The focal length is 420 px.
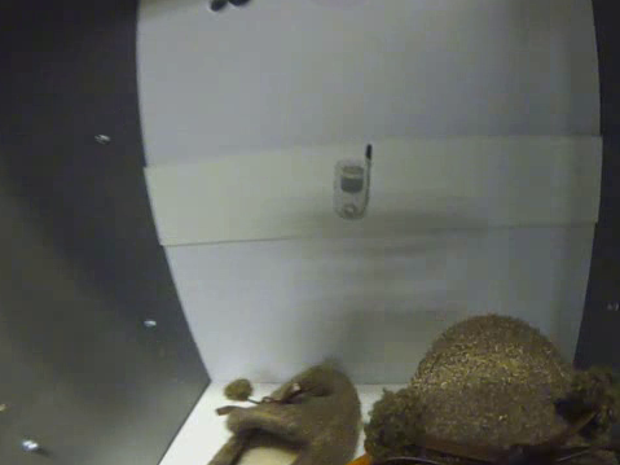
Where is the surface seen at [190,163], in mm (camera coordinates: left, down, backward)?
(93, -60, -316)

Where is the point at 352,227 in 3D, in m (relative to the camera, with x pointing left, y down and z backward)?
(-0.030, -0.004, -0.304)

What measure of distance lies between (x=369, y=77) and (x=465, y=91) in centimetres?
6.5

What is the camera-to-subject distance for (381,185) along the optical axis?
0.29 metres

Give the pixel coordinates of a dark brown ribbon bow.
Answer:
(502, 461)

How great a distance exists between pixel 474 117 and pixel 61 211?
0.902 ft

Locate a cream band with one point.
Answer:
[484, 184]

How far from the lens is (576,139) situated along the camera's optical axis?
24.4cm

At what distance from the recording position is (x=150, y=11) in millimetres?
286

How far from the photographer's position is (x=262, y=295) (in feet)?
1.12

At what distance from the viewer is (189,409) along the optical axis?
34.5 centimetres

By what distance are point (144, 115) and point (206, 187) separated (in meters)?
0.09

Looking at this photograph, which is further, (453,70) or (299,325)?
(299,325)

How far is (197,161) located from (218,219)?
5.3cm

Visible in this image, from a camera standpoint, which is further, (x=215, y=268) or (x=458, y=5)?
(x=215, y=268)

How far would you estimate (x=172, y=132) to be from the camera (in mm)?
312

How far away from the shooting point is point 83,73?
0.811ft

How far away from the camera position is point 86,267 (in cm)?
25.4
